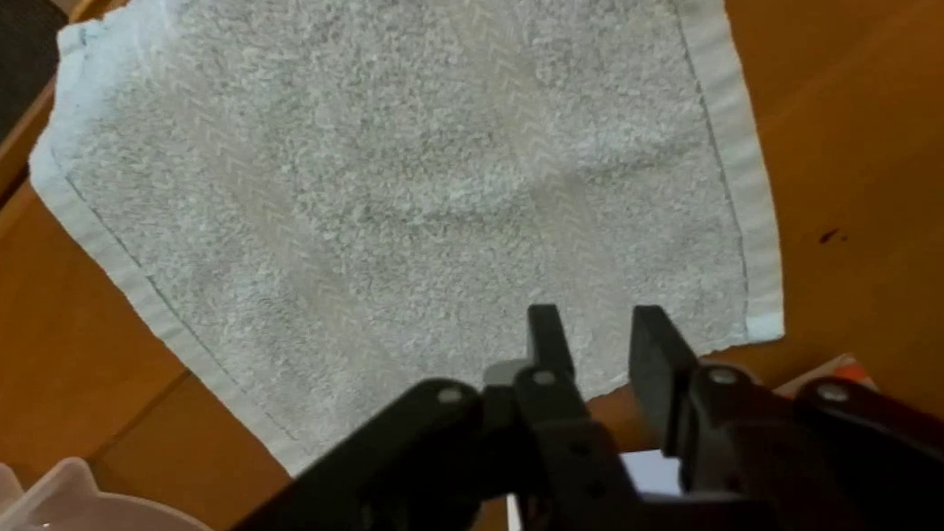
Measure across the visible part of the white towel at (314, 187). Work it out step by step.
Real size ~ 24.1 cm
Endpoints: (81, 246), (743, 81)
Size in pixels = sqrt((743 - 81)**2 + (246 - 81)**2) = 682 px
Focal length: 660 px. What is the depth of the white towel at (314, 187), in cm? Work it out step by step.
Depth = focal length * real size / size in pixels = 660 * 24.1 / 682 = 23.3 cm
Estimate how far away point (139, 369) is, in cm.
27.1
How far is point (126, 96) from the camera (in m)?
0.214
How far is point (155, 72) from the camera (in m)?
0.211
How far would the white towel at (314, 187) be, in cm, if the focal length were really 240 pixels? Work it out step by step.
Depth = focal length * real size / size in pixels = 240 * 24.1 / 682 = 8.5 cm
